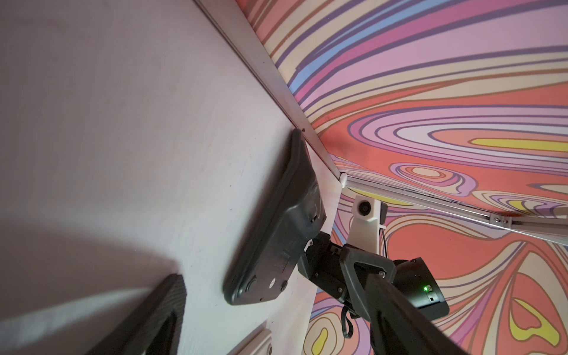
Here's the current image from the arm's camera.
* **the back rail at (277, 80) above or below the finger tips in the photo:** above
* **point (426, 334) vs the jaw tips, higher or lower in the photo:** lower
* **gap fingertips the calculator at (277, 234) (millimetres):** 66
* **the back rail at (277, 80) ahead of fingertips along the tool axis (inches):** 4.8
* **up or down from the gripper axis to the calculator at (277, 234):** down
